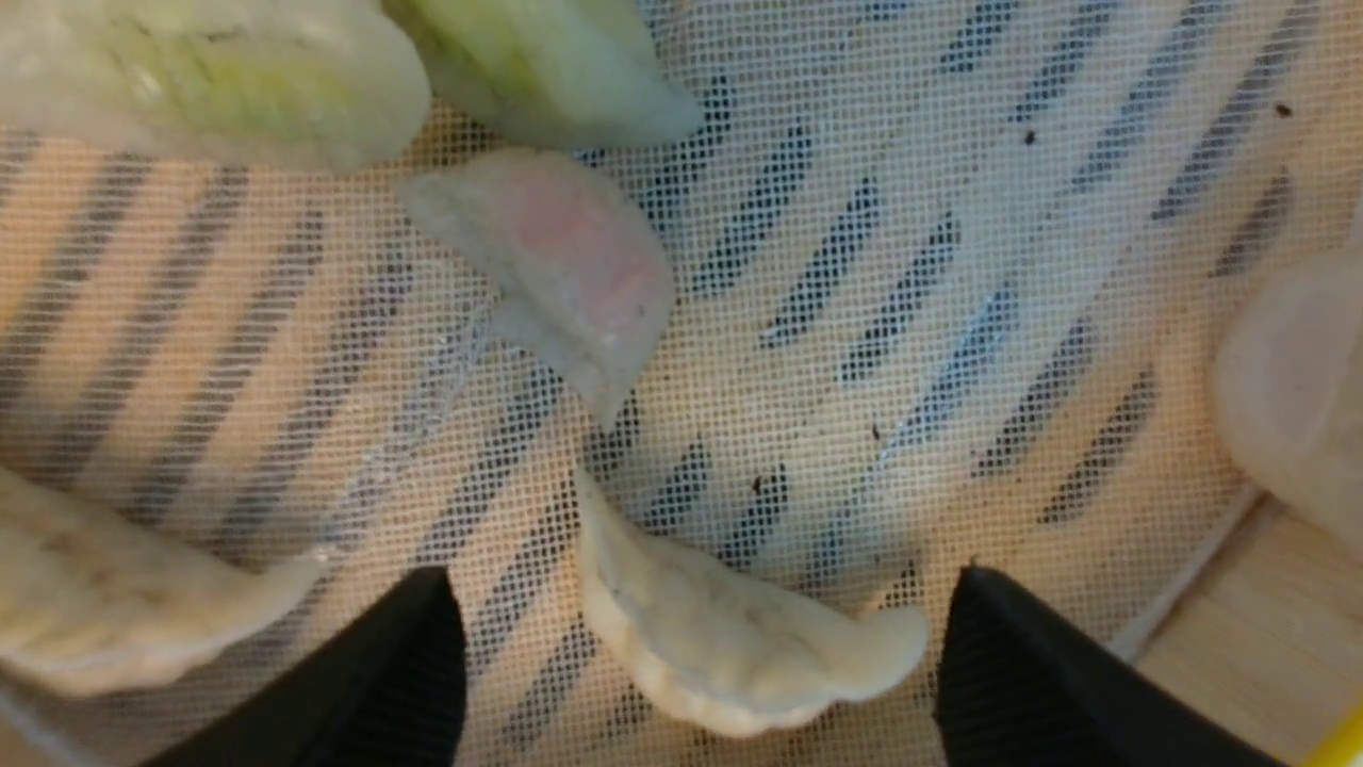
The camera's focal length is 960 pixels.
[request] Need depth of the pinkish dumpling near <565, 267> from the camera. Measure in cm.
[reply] 13.1
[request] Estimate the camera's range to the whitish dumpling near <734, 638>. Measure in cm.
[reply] 13.8
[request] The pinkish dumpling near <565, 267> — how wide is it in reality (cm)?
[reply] 2.5
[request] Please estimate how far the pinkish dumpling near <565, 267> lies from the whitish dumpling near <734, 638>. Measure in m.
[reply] 0.058
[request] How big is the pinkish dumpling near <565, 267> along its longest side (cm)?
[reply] 3.6
